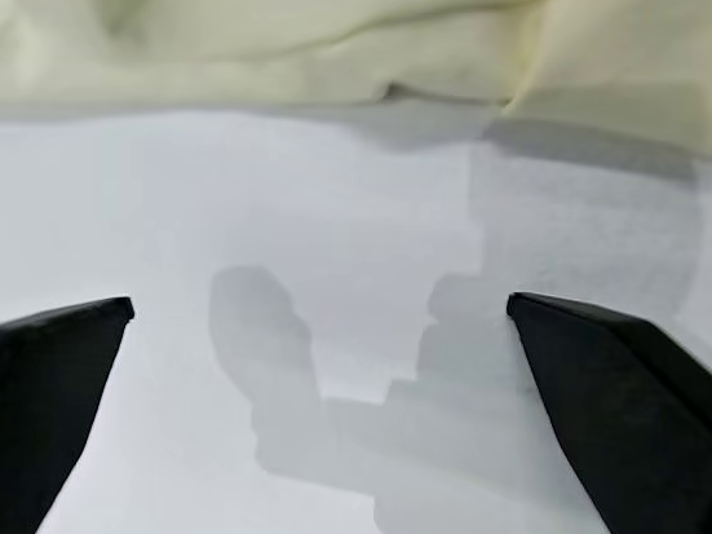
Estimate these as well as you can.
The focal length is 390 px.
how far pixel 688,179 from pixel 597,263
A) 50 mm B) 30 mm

B

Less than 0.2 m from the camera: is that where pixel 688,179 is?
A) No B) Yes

B

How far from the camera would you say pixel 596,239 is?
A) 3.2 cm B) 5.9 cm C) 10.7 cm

C

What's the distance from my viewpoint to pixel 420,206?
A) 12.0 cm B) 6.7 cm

A

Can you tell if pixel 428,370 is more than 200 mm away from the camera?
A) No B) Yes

A

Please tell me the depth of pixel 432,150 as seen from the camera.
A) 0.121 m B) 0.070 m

A

